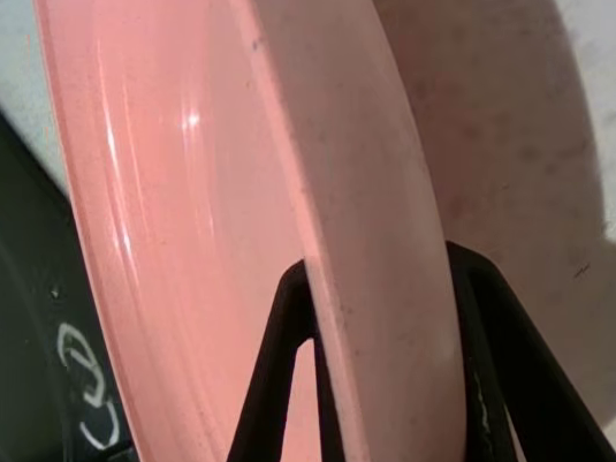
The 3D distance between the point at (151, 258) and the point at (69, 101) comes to 55 mm.
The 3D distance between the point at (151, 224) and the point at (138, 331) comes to 38 mm.
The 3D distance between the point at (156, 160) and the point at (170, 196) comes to 11 mm.
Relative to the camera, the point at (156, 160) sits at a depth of 231 mm.
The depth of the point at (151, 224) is 240 mm.
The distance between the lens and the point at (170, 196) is 231 mm.
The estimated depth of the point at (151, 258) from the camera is 243 mm.
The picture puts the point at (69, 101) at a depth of 242 mm.
